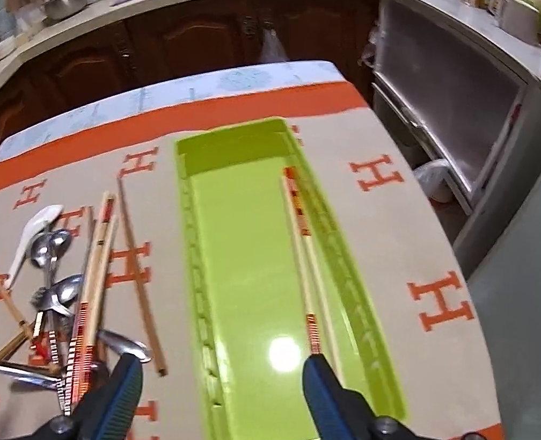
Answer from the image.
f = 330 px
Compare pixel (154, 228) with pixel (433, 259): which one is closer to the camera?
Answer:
pixel (433, 259)
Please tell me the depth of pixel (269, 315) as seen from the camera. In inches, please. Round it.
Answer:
10 inches
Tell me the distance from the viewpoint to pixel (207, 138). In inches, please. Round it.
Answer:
13 inches
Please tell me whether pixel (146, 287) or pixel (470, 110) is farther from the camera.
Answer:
pixel (470, 110)
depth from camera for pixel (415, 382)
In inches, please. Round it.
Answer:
8 inches
